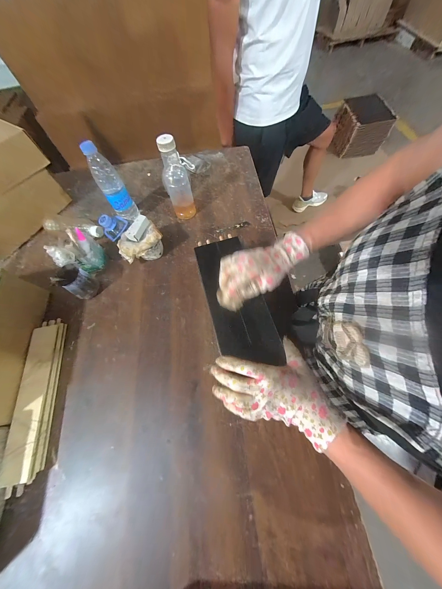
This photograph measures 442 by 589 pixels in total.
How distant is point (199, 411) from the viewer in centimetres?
38.0

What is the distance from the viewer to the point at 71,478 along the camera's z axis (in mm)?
344

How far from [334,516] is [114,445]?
395 mm

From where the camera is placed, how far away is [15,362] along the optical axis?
40.0 centimetres

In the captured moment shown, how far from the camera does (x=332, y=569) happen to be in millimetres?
283

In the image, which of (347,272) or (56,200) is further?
(56,200)

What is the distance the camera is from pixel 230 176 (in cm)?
66.8

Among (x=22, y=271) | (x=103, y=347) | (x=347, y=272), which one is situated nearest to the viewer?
(x=347, y=272)

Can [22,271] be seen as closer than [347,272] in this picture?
No

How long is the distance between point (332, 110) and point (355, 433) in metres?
2.71

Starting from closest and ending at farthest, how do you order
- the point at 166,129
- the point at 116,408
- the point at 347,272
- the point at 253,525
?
the point at 347,272 → the point at 253,525 → the point at 116,408 → the point at 166,129

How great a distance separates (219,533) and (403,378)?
1.237 feet

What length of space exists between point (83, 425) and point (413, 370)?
0.52 m

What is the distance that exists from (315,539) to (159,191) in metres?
0.91

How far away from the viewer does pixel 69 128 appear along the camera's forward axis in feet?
4.52

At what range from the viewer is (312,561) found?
0.947ft

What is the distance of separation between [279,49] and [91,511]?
3.965ft

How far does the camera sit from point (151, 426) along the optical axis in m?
0.38

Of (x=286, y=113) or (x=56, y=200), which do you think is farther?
(x=286, y=113)

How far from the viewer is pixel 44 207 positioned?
61.2 cm

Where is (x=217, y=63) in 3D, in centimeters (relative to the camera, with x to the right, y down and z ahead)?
(-1.4, -92.8, 76.7)

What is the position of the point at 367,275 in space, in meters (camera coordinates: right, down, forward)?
(0.155, -0.020, 0.202)

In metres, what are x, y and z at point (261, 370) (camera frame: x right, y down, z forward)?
(0.058, 0.108, 0.273)
